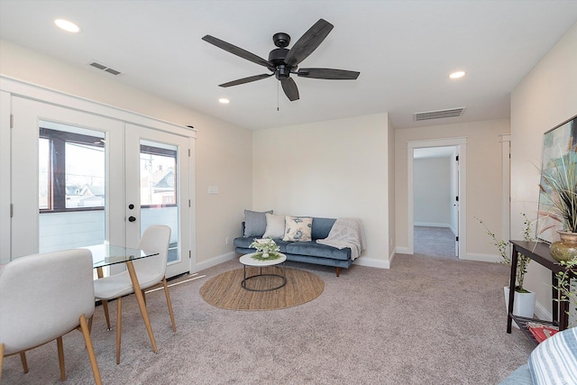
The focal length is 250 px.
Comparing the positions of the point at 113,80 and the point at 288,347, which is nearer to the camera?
the point at 288,347

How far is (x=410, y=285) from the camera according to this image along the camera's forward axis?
3.28 metres

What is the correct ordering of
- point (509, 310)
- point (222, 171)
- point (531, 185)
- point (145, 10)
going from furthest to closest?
point (222, 171) > point (531, 185) > point (509, 310) > point (145, 10)

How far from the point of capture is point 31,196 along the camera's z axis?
2.31m

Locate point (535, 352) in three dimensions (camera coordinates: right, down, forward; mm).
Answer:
(1081, 701, 1088)

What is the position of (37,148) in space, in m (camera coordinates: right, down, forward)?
(-2.38, -0.42, 2.36)

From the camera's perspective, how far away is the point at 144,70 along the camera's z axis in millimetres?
2682

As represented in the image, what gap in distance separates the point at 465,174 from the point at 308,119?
3089 millimetres

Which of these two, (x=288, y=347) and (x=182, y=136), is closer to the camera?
(x=288, y=347)

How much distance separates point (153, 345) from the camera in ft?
6.34

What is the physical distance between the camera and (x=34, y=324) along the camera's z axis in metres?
1.27

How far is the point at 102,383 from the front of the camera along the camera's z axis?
1602 mm

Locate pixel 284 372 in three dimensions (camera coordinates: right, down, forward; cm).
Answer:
(-3, 124, 171)

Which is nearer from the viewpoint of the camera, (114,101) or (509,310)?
(509,310)

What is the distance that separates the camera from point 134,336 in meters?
2.15

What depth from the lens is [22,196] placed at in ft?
7.39

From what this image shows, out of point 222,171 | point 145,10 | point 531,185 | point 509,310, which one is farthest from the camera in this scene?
point 222,171

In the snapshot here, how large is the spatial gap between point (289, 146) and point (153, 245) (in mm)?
3200

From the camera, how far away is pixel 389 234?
13.6ft

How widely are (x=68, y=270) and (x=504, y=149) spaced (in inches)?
233

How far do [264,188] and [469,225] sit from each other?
3946mm

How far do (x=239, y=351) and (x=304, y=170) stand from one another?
11.0 feet

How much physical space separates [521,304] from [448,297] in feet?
2.70
